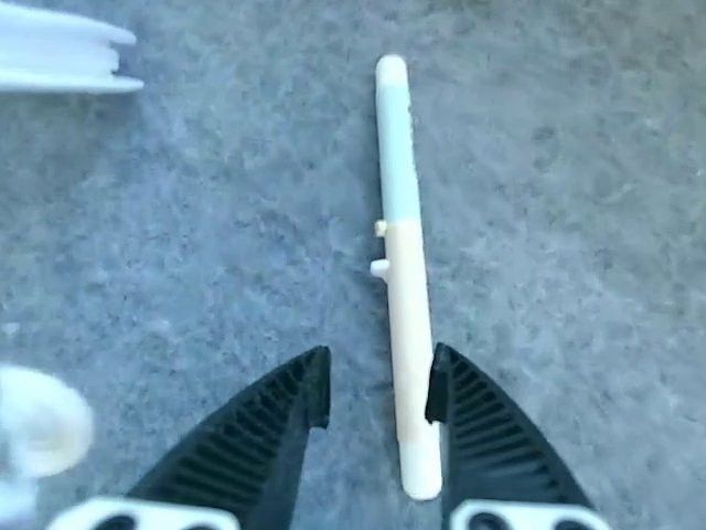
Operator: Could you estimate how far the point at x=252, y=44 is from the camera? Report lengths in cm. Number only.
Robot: 18.7
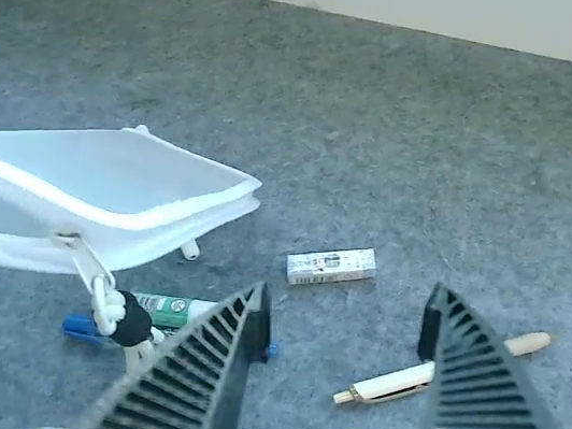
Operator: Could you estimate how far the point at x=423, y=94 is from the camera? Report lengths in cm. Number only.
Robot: 43.3
